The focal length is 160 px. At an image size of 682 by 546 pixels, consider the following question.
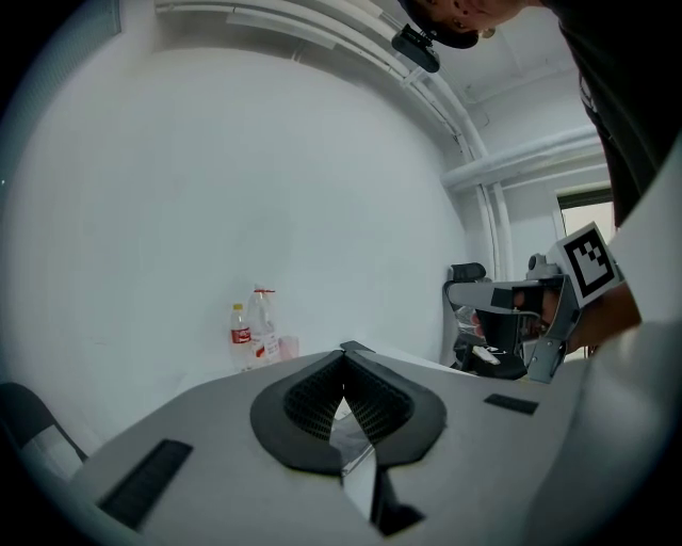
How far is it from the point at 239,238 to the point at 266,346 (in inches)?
15.01

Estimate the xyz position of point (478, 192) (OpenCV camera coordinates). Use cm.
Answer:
(160.0, -94.3, 140.9)

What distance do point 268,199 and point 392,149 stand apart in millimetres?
1078

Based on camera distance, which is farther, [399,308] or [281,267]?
[399,308]

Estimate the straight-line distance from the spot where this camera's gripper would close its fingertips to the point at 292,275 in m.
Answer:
0.536

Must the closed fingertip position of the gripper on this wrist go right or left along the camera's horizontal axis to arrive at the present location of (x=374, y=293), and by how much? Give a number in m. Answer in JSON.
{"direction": "right", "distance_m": 0.169}

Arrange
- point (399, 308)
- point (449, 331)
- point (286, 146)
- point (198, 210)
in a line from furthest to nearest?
point (449, 331)
point (399, 308)
point (286, 146)
point (198, 210)

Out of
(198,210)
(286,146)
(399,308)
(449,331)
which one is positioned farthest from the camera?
(449,331)

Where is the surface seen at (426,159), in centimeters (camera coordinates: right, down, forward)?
(90.5, -120.9, 137.1)

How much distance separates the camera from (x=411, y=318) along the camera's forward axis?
39.97 inches

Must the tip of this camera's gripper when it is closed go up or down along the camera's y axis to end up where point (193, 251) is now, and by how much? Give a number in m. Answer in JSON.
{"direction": "up", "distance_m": 0.128}

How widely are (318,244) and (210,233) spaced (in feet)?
1.349

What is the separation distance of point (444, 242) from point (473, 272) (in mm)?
407

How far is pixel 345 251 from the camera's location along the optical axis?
2.448ft

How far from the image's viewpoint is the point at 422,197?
1.202 metres

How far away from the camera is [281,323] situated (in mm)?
574

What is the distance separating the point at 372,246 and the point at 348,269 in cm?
20.0

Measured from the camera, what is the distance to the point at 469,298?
0.521 feet

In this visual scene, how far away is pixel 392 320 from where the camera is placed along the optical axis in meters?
0.909

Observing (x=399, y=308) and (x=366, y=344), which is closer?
(x=366, y=344)

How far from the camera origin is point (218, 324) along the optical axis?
0.454 m

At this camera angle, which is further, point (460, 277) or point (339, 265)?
point (460, 277)

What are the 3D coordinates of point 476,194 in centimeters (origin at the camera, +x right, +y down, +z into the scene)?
(160.4, -93.5, 145.3)

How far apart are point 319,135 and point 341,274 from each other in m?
0.745

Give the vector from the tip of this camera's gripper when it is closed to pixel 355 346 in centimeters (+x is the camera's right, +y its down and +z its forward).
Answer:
(5.7, 27.5, 57.8)

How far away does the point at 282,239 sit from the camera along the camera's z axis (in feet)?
1.941

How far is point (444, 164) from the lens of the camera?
1.675 metres
